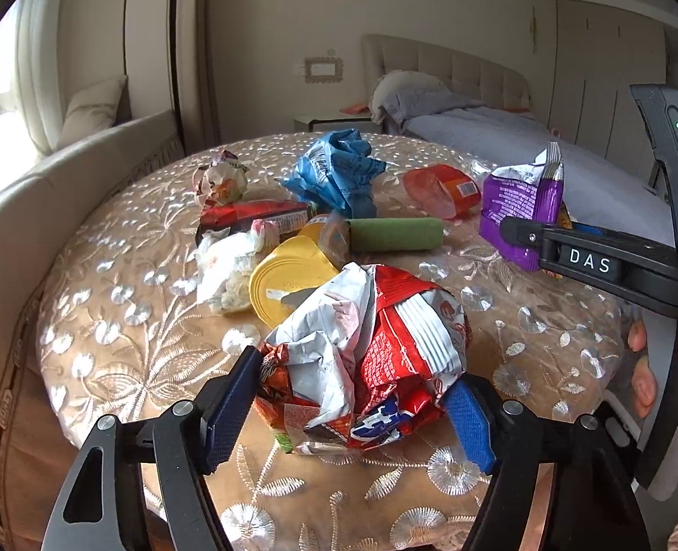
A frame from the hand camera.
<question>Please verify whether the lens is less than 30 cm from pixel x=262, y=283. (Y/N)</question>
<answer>Y</answer>
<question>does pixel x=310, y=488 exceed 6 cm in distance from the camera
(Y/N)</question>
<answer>Y</answer>
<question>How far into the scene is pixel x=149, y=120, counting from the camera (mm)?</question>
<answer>roughly 763 mm</answer>
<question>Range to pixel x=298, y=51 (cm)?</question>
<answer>roughly 147.2 cm</answer>
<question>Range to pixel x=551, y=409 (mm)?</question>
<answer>roughly 109 mm</answer>
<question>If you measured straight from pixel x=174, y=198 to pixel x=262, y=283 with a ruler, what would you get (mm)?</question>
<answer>roughly 297 mm</answer>
